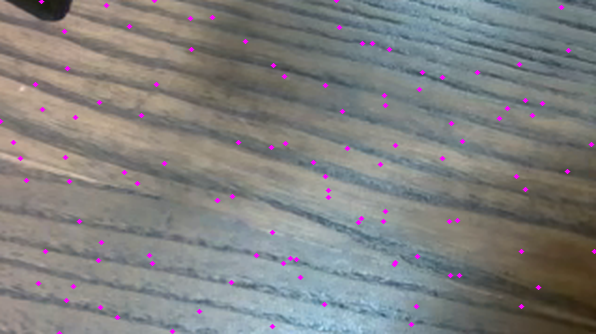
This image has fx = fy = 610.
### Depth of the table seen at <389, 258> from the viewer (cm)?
10.7 cm.

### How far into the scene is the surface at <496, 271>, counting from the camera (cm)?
10.0 cm.

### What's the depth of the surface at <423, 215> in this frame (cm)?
10.7 cm.

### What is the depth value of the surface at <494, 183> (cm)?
10.5 cm.

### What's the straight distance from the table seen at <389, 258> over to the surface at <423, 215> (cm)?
1.0 cm.

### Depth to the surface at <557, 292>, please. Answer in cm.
9.6 cm.

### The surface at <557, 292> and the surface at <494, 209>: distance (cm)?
1.8 cm.

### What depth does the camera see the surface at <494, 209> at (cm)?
10.4 cm.

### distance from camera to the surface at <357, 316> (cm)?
10.5 cm.

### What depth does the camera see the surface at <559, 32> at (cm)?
11.1 cm.

